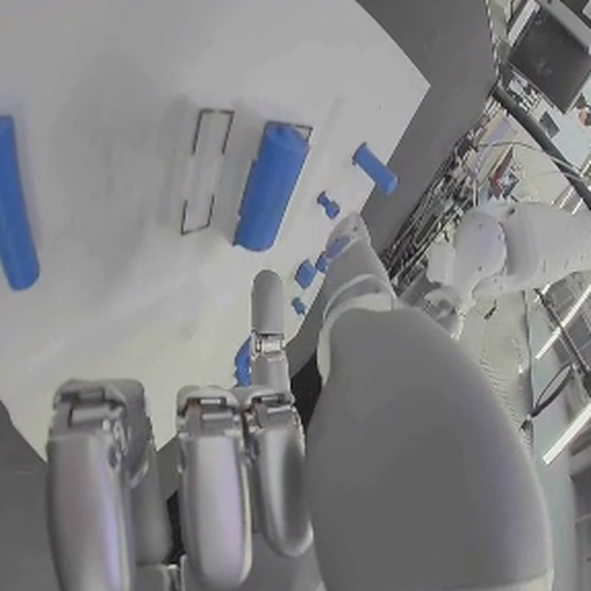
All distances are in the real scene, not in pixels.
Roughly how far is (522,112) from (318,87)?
0.614m

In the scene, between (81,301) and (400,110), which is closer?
(81,301)

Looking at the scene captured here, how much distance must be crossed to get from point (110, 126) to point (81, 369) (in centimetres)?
11.5

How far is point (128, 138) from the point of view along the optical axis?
10.1 cm

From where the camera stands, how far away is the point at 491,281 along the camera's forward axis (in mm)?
323

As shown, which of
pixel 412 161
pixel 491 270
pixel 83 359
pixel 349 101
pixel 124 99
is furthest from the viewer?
pixel 412 161

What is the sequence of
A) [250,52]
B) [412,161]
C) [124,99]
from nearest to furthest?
1. [124,99]
2. [250,52]
3. [412,161]

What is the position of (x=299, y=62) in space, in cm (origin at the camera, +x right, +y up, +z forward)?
(0.0, 10.6, 14.1)

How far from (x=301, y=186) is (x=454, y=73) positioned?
278 mm

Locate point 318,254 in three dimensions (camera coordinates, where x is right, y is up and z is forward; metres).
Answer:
(0.027, 0.040, 0.334)

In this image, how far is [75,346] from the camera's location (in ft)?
0.427

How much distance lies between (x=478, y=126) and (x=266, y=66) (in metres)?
0.730

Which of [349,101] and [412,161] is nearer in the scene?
[349,101]

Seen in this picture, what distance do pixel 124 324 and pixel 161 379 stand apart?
8.3cm

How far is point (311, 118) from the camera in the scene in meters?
0.178

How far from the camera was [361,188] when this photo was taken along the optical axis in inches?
12.44

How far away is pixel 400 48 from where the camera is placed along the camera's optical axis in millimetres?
194

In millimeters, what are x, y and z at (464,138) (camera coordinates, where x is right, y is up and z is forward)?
(408, 333, 588)

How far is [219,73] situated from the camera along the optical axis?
114mm

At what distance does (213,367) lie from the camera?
1.000ft

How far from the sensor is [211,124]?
12.2 cm

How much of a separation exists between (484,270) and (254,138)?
318mm

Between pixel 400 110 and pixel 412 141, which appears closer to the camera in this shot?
pixel 400 110
